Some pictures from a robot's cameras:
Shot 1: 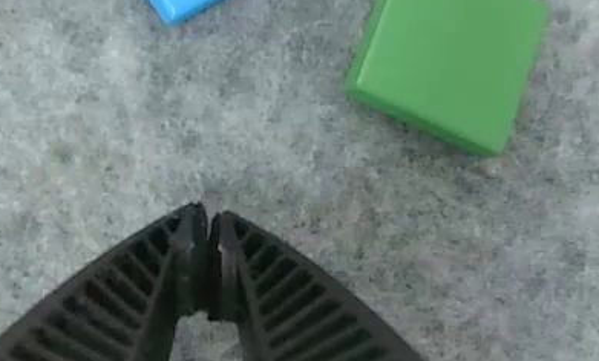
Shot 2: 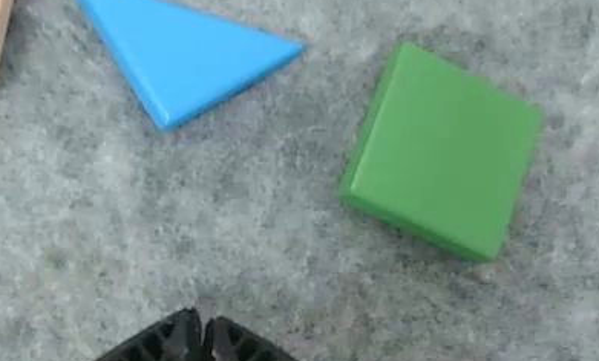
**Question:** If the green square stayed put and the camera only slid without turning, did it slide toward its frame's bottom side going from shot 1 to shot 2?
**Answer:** no

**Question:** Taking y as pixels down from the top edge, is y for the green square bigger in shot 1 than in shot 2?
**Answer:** no

